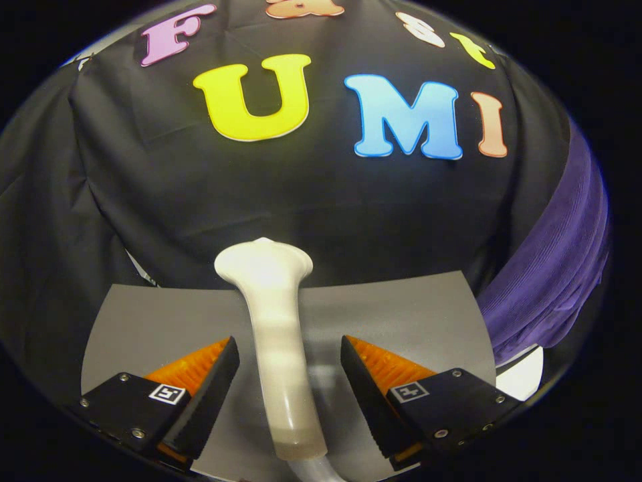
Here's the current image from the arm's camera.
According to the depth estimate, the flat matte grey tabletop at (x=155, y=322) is 0.206m from the camera.
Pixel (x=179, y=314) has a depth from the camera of 0.219m.
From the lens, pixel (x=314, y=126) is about 0.504m away.
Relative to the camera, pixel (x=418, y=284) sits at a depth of 0.257m.
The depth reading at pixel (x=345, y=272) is 0.838m.
